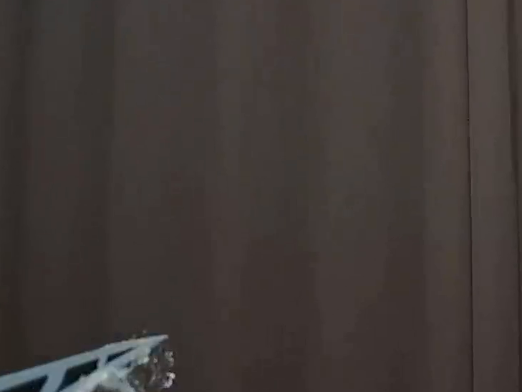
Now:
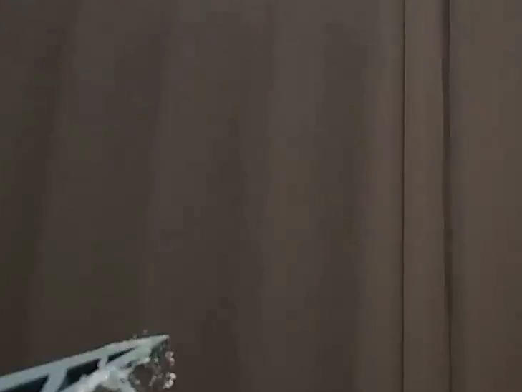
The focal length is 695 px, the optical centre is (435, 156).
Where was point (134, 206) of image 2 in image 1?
[201, 84]
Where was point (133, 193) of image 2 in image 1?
[199, 71]
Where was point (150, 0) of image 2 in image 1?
out of view
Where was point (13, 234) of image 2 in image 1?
[87, 117]
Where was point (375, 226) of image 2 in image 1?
[440, 95]
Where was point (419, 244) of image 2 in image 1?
[485, 111]
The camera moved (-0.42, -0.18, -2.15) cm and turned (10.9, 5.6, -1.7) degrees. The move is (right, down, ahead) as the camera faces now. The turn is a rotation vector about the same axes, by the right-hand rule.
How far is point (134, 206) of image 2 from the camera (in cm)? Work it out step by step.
In image 1: (201, 84)
Lens distortion: too large to triangulate
Depth by eye ≈ 129.6 cm
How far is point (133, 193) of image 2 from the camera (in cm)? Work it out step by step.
In image 1: (199, 71)
Lens distortion: too large to triangulate
Depth by eye ≈ 130.6 cm
